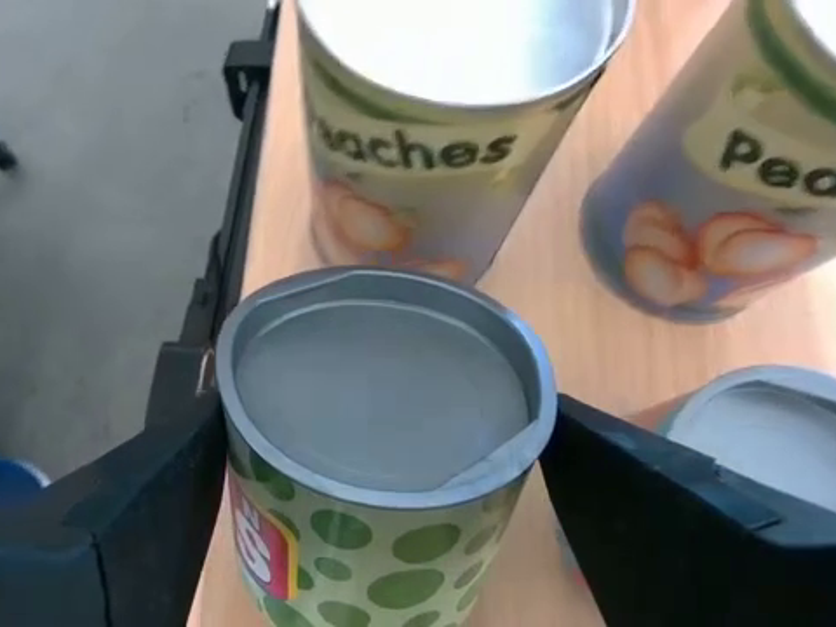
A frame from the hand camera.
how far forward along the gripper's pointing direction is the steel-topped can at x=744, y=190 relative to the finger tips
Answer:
3.9 centimeters
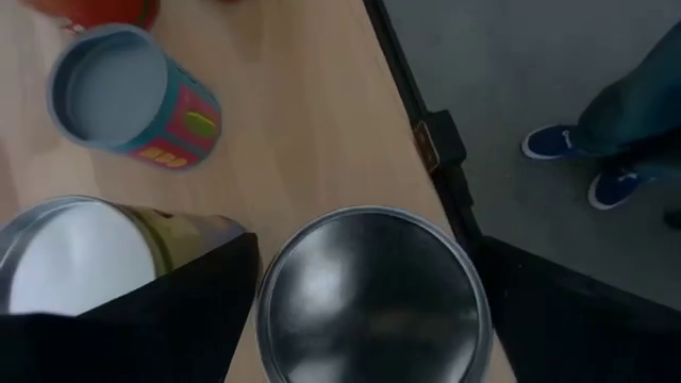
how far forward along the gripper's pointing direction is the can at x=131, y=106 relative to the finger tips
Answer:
8.4 centimeters
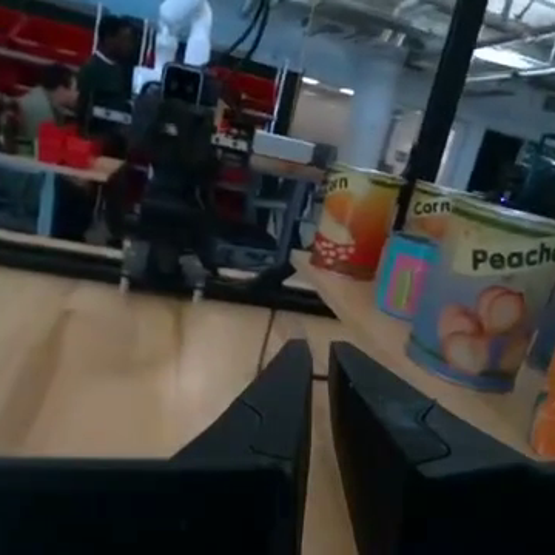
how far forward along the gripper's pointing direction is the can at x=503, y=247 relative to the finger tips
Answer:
15.5 centimeters
